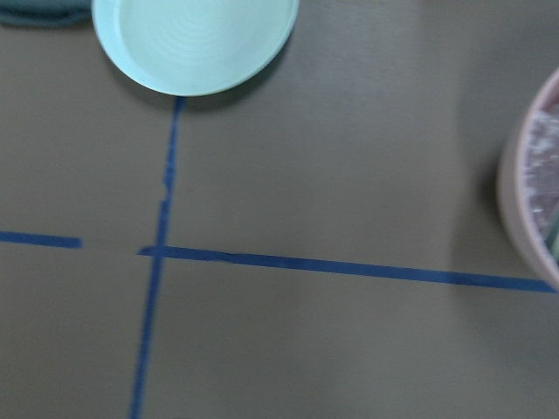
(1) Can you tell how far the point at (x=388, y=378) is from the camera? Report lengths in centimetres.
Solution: About 34.2 centimetres.
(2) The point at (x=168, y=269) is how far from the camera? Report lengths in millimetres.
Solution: About 360 millimetres.
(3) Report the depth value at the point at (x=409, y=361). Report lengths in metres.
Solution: About 0.342 metres.
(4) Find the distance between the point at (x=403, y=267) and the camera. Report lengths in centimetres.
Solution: About 34.8 centimetres.
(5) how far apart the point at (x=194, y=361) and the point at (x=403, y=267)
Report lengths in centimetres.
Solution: About 19.9 centimetres.
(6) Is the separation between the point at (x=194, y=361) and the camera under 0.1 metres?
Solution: Nope.
